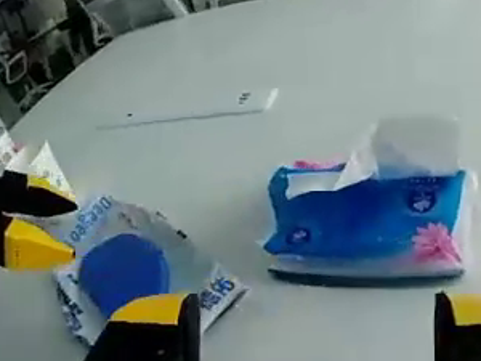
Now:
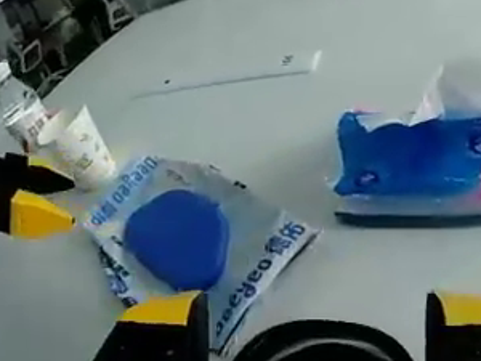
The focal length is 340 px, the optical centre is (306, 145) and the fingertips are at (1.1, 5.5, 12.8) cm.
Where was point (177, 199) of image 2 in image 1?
[126, 243]
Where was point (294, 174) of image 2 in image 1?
[235, 224]
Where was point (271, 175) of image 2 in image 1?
[214, 224]
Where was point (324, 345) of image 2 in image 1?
out of view
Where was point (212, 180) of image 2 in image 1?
[157, 227]
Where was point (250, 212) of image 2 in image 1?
[188, 263]
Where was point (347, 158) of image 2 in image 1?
[279, 215]
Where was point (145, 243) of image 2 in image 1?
[97, 283]
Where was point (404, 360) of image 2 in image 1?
out of view
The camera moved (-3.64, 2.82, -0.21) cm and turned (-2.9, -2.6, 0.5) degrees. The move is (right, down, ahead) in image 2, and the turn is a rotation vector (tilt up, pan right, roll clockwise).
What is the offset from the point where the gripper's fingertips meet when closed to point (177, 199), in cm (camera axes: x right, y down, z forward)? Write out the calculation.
Same point in image 1: (126, 243)
Lens distortion: too large to triangulate
Depth by eye ≈ 27.9 cm
Right of the camera ≈ -11.4 cm
Down from the camera ≈ 4.8 cm
From the fingertips = (right, down, depth) - fingertips = (-11.4, 4.8, 27.9) - (1.1, 5.5, 12.8) = (-12.5, -0.7, 15.1) cm
Between the fingers? no
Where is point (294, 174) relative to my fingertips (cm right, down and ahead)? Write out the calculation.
Same point in image 1: (235, 224)
Lens distortion: small
Without the rotation = (235, 224) rotated by (2.9, 2.6, -0.5) degrees = (252, 206)
Parallax in x = 252 - 294 = -42 px
Pixels from centre = 252 - 306 = -54 px
Depth = (focal length * move right - pixels from centre * move ahead) / parallax = (340 * (-3.64) - (-54) * (-0.21)) / (-42) = (-1237.6 - 11.34) / (-42) = -1248.94 / (-42) = 29.7 cm
Right of the camera = (x - centre x) * depth / focal length = (294 - 306) * 29.7 / 340 = -1.0 cm
Down from the camera = (y - centre y) * depth / focal length = (174 - 145) * 29.7 / 340 = 2.5 cm
From the fingertips = (right, down, depth) - fingertips = (-1.0, 2.5, 29.7) - (1.1, 5.5, 12.8) = (-2.1, -3.0, 16.9) cm
Between the fingers? no
